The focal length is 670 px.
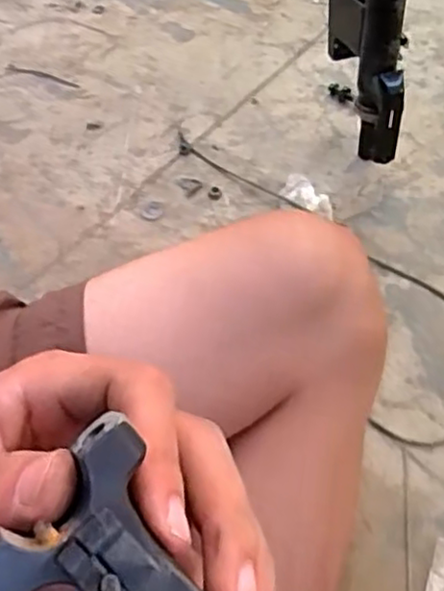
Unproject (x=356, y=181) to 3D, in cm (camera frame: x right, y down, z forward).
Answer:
(16.0, -13.7, 79.3)

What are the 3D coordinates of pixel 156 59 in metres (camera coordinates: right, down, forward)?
(-0.093, -0.333, 0.910)

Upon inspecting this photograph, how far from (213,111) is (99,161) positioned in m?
0.17

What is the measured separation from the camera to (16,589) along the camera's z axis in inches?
6.25

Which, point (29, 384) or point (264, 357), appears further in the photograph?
point (264, 357)

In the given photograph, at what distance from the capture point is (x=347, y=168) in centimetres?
80.3

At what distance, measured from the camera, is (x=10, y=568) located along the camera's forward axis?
158 millimetres

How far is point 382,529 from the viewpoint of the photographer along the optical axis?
58.9cm

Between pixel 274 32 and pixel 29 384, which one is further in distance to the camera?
pixel 274 32

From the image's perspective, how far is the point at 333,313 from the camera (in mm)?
402

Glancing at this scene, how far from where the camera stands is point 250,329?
0.40 metres

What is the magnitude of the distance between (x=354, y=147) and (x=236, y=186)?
0.16 m

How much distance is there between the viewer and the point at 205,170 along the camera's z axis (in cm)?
80.4

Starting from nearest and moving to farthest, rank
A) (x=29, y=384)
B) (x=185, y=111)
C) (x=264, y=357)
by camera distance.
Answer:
(x=29, y=384) → (x=264, y=357) → (x=185, y=111)

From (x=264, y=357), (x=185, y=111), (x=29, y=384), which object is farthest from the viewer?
(x=185, y=111)

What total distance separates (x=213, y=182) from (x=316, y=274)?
1.394 ft

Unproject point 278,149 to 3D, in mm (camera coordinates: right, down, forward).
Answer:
(70, -181, 817)

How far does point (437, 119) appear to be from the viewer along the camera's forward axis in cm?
84.9

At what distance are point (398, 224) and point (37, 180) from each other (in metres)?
0.43

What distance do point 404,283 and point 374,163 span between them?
0.17 metres

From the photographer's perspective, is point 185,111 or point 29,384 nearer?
point 29,384

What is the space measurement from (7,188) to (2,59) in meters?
0.24

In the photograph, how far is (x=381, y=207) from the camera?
77.2 cm
